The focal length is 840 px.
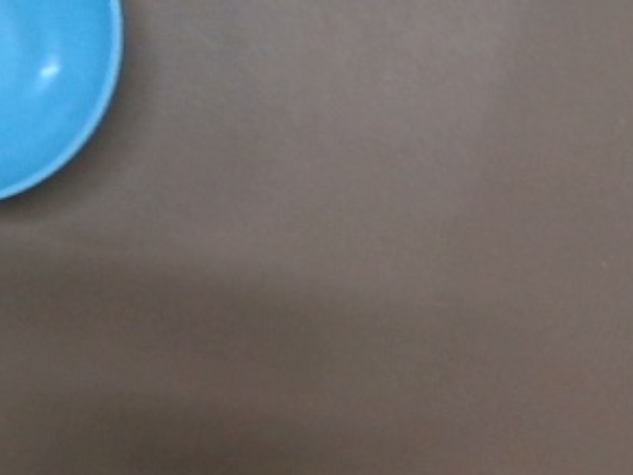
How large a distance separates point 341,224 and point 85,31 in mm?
137

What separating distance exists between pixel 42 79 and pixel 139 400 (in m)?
0.149

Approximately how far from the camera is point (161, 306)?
38.8 centimetres

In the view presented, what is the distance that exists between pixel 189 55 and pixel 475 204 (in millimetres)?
148

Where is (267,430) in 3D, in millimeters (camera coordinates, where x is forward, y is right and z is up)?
(401, -23, -93)

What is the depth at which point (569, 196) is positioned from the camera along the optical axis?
1.331 feet

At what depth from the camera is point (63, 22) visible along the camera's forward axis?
351mm

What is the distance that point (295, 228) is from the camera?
15.40 inches

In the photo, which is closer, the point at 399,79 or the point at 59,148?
the point at 59,148

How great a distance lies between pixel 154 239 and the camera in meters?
0.384

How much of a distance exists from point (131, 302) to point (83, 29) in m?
0.120

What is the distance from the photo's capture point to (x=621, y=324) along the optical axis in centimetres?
41.8

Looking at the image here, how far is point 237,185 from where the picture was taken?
38.6 cm

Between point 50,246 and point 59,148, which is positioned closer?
point 59,148

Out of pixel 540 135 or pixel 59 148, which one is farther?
pixel 540 135

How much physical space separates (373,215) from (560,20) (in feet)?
0.413

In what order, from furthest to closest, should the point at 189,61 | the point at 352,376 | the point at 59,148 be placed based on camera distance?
the point at 352,376
the point at 189,61
the point at 59,148

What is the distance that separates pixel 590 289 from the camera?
0.413 meters

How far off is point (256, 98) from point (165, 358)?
126mm

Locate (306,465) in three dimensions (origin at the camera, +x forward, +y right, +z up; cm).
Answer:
(40.6, -0.5, -11.2)

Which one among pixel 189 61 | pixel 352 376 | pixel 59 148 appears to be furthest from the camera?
pixel 352 376

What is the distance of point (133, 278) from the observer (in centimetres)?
38.5

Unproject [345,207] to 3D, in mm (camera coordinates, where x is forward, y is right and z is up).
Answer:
(393, 14, 14)
